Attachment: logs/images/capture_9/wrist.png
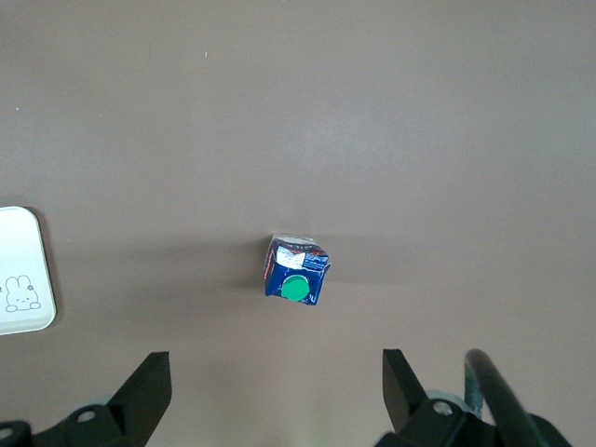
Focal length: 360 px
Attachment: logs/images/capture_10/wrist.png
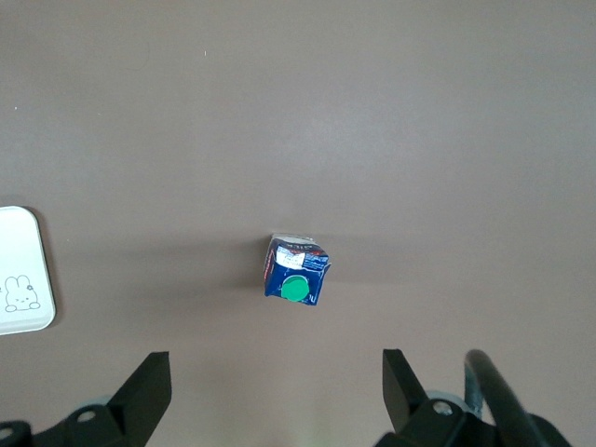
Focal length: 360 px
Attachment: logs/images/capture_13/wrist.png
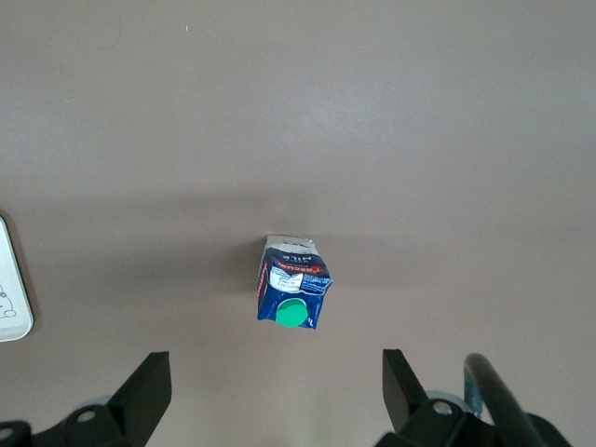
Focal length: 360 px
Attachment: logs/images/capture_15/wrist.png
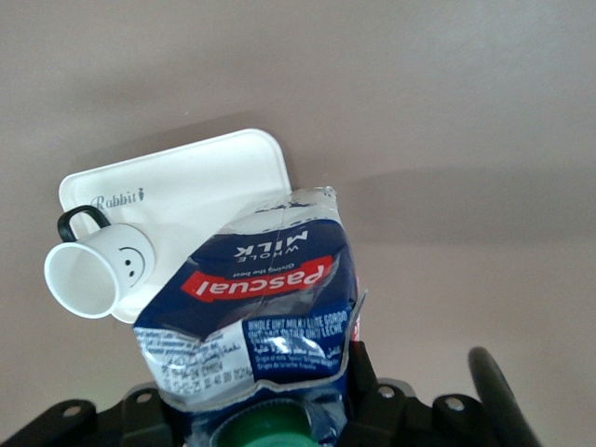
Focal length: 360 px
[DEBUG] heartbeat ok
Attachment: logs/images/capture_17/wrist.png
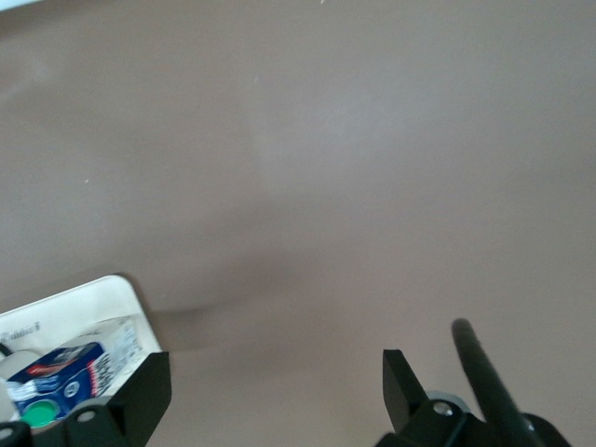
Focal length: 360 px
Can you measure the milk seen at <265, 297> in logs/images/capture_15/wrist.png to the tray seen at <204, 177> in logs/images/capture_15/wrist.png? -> About 0.33 m, straight-line.
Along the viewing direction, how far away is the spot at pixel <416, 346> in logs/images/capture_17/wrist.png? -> 0.65 m.
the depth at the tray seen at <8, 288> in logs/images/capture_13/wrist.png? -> 0.57 m, roughly.
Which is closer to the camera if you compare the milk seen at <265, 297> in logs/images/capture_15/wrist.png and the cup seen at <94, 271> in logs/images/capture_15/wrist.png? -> That's the milk.
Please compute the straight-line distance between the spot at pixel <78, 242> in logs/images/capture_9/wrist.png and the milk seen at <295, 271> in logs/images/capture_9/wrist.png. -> They're about 0.42 m apart.
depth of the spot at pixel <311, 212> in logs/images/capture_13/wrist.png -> Roughly 0.57 m.
